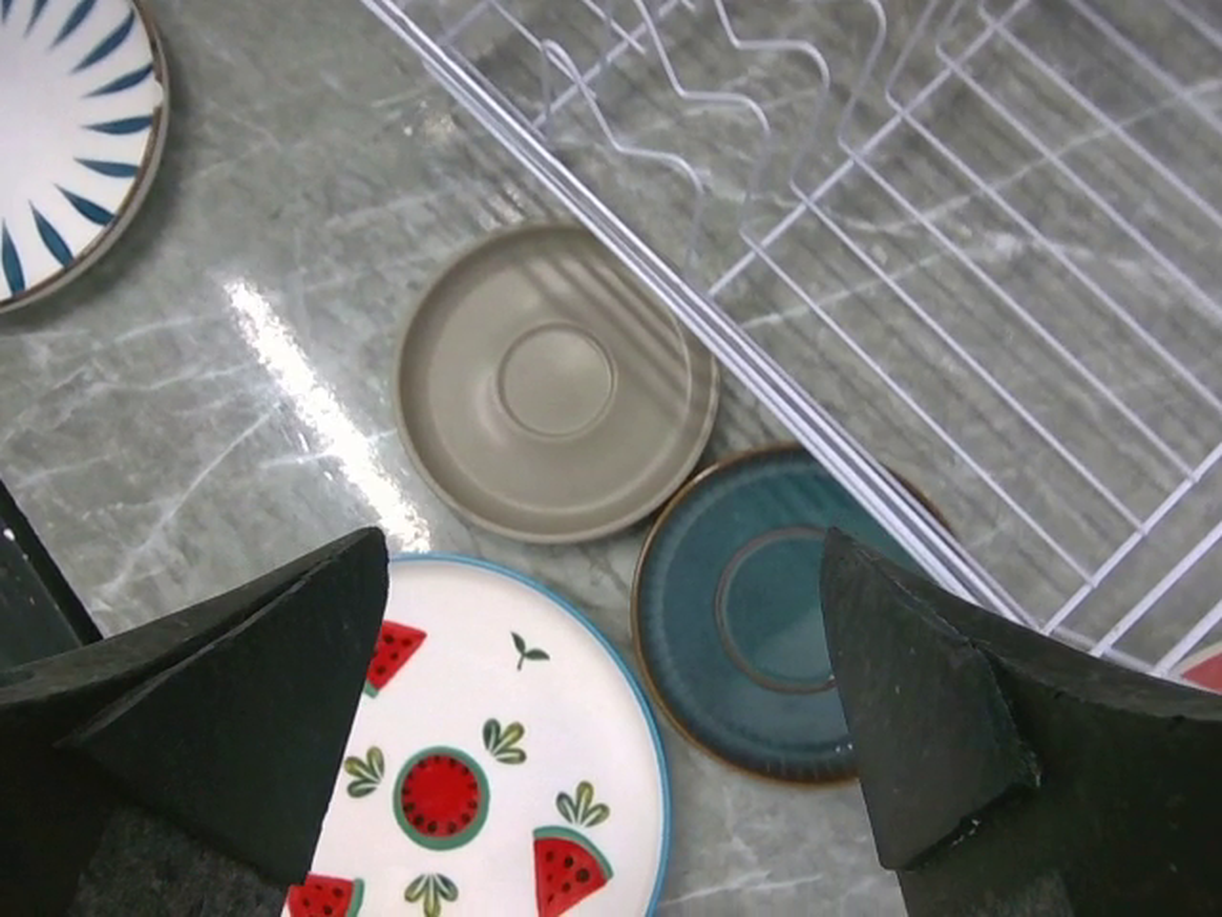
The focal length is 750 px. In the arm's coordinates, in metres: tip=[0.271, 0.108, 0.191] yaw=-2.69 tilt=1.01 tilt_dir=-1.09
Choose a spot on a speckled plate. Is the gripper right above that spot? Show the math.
Speckled plate: at (83, 62)
Going straight down, the gripper lands at: (640, 552)
Error right in the image ≈ -0.273 m
Error up in the image ≈ 0.238 m
Image right, in the arm's axes = (cos(yaw), sin(yaw)) = (cos(-2.69), sin(-2.69)) = (-0.900, -0.436)
Image up, in the arm's axes = (-sin(yaw), cos(yaw)) = (0.436, -0.900)
Move = error right × image right + error up × image up = -0.273 × (-0.900, -0.436) + 0.238 × (0.436, -0.900) = (0.349, -0.095) m
New position = tip + move = (0.271, 0.108) + (0.349, -0.095) = (0.620, 0.013) m
Length of the move = √(0.349² + (-0.095)²) = 0.362 m
Lined up (within 0.02 m)? 0.362 ≥ 0.02, so no
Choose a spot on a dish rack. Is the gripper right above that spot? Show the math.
Dish rack: at (930, 218)
Going straight down, the gripper lands at: (640, 552)
Error right in the image ≈ 0.133 m
Error up in the image ≈ 0.150 m
Image right, in the arm's axes = (cos(yaw), sin(yaw)) = (cos(-2.69), sin(-2.69)) = (-0.900, -0.436)
Image up, in the arm's axes = (-sin(yaw), cos(yaw)) = (0.436, -0.900)
Move = error right × image right + error up × image up = 0.133 × (-0.900, -0.436) + 0.150 × (0.436, -0.900) = (-0.054, -0.193) m
New position = tip + move = (0.271, 0.108) + (-0.054, -0.193) = (0.217, -0.085) m
Length of the move = √((-0.054)² + (-0.193)²) = 0.200 m
Lined up (within 0.02 m)? 0.200 ≥ 0.02, so no
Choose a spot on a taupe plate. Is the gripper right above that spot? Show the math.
Taupe plate: at (558, 396)
Going straight down, the gripper lands at: (640, 552)
Error right in the image ≈ -0.037 m
Error up in the image ≈ 0.069 m
Image right, in the arm's axes = (cos(yaw), sin(yaw)) = (cos(-2.69), sin(-2.69)) = (-0.900, -0.436)
Image up, in the arm's axes = (-sin(yaw), cos(yaw)) = (0.436, -0.900)
Move = error right × image right + error up × image up = -0.037 × (-0.900, -0.436) + 0.069 × (0.436, -0.900) = (0.063, -0.046) m
New position = tip + move = (0.271, 0.108) + (0.063, -0.046) = (0.334, 0.062) m
Length of the move = √(0.063² + (-0.046)²) = 0.078 m
Lined up (within 0.02 m)? 0.078 ≥ 0.02, so no
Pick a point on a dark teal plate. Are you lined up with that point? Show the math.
Dark teal plate: at (728, 612)
Going straight down, the gripper lands at: (640, 552)
Error right in the image ≈ 0.037 m
Error up in the image ≈ -0.026 m
Image right, in the arm's axes = (cos(yaw), sin(yaw)) = (cos(-2.69), sin(-2.69)) = (-0.900, -0.436)
Image up, in the arm's axes = (-sin(yaw), cos(yaw)) = (0.436, -0.900)
Move = error right × image right + error up × image up = 0.037 × (-0.900, -0.436) + (-0.026) × (0.436, -0.900) = (-0.045, 0.007) m
New position = tip + move = (0.271, 0.108) + (-0.045, 0.007) = (0.226, 0.115) m
Length of the move = √((-0.045)² + 0.007²) = 0.046 m
Lined up (within 0.02 m)? 0.046 ≥ 0.02, so no
